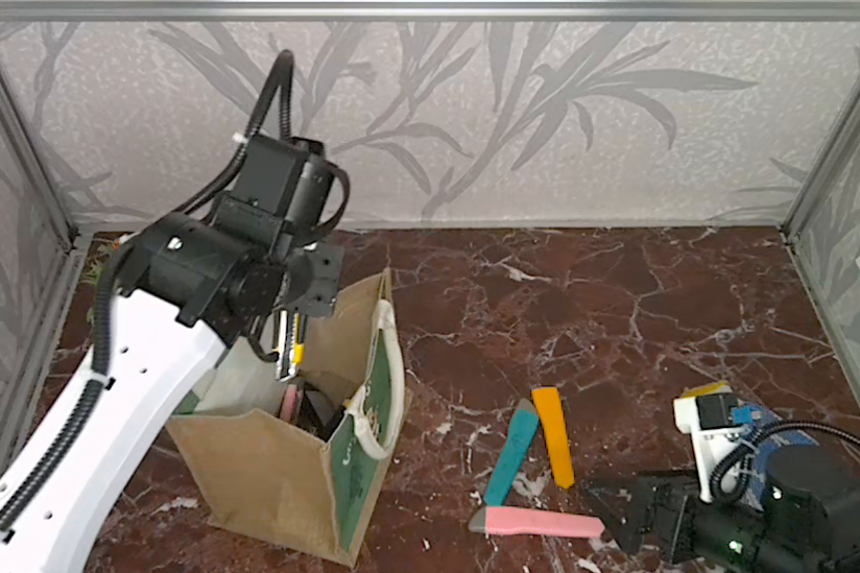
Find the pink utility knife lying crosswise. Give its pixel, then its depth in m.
(487, 518), 0.907 m
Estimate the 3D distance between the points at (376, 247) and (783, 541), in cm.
75.8
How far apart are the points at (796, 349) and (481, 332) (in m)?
0.446
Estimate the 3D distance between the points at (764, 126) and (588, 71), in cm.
29.2
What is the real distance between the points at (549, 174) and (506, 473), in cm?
49.5
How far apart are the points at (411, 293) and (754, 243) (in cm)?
55.0
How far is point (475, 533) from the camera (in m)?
0.906
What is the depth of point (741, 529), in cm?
62.8
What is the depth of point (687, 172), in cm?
120.8
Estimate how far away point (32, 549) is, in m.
0.417
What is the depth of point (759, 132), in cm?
114.7
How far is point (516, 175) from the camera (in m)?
1.209
